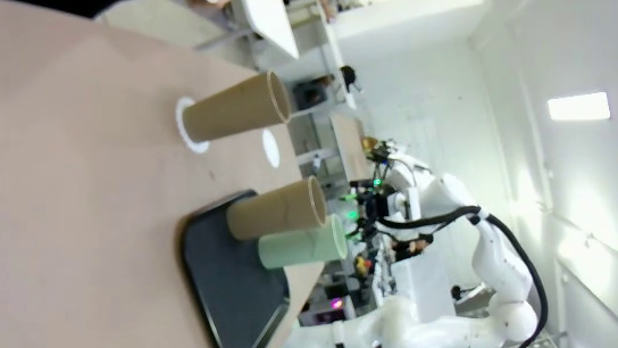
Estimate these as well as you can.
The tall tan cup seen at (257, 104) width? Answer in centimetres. 7.3 cm
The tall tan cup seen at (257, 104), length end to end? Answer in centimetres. 17.3 cm
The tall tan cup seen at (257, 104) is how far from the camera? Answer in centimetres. 59.0 cm
